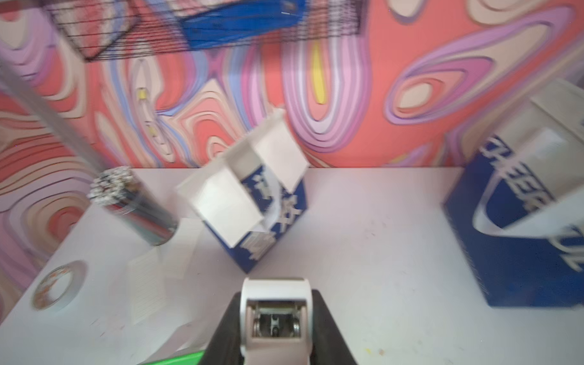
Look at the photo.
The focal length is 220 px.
How far from the camera would you say point x=53, y=61 is in cm? Format: JSON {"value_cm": 46}
How far from the camera would you say point x=496, y=114 is in cm? Format: JSON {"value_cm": 48}
How far from the camera would you say point x=311, y=106 is in cm? Format: JSON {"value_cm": 52}
How far from the camera would you say point x=442, y=95 is in cm? Format: JSON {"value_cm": 47}
How far from the camera would you say point x=99, y=89 is in cm? Format: JSON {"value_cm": 51}
